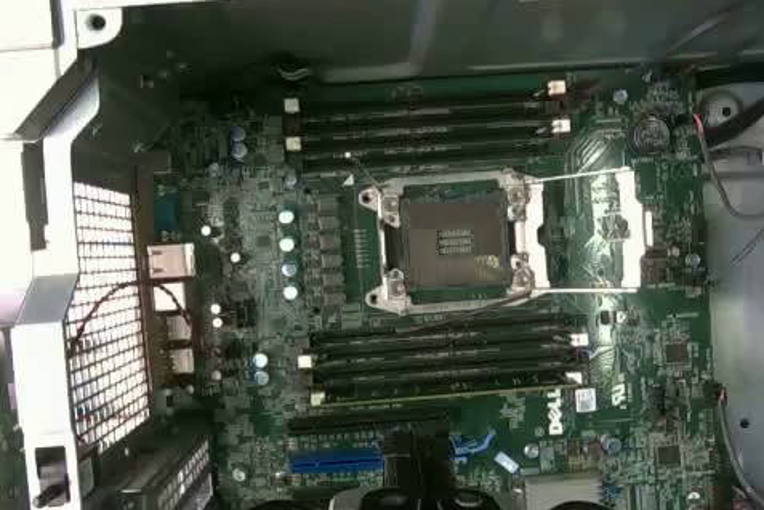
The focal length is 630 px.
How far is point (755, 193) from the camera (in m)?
0.367
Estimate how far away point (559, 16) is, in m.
0.270
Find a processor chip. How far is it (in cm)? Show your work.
Location: (454, 239)
Edges: (403, 244), (507, 239)
Size in pixels = sqrt((507 - 403)**2 + (244 - 239)**2) = 104 px
Actual size ~ 5.8 cm
Distance = focal length * actual size / size in pixels = 630 * 5.8 / 104 = 35.1 cm
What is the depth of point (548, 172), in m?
0.351
